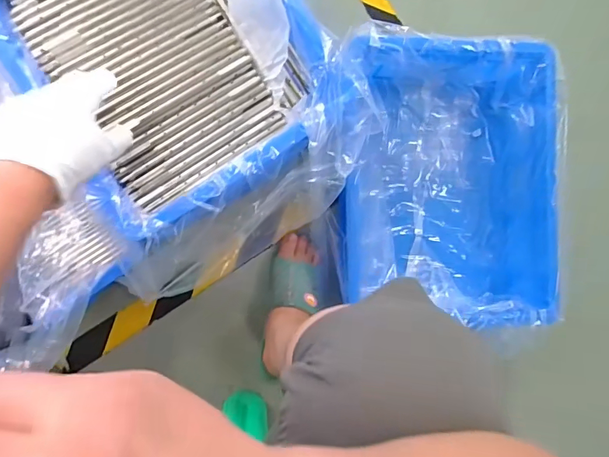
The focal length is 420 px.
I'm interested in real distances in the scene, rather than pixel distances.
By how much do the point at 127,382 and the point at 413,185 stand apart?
0.626 m

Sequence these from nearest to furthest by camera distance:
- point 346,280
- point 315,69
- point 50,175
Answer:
point 50,175, point 315,69, point 346,280

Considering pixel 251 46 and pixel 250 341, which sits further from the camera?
pixel 250 341

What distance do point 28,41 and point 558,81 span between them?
693 mm

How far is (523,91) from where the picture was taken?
0.641 metres

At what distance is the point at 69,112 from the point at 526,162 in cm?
62.1

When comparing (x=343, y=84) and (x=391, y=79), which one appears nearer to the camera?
(x=343, y=84)

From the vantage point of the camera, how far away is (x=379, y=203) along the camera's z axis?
63.9 cm

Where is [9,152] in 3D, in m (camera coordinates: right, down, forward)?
(-0.224, -0.058, 0.322)

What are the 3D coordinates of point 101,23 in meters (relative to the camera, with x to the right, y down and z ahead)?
(-0.232, -0.235, 0.486)

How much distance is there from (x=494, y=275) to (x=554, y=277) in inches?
4.12

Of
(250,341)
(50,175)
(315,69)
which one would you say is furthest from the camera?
(250,341)

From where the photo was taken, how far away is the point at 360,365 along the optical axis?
0.999 ft

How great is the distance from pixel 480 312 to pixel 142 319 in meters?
0.507

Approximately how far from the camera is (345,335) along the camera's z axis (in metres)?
0.319

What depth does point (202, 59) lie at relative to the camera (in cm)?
50.1

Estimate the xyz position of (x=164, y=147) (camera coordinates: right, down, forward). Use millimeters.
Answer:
(-164, -95, 498)

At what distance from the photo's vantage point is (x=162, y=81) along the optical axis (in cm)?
49.1

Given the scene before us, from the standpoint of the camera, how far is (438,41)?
0.598 meters

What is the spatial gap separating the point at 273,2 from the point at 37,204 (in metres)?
0.334

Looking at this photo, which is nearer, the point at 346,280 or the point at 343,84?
the point at 343,84

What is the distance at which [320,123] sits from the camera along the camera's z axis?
474 millimetres

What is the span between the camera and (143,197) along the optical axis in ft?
1.615
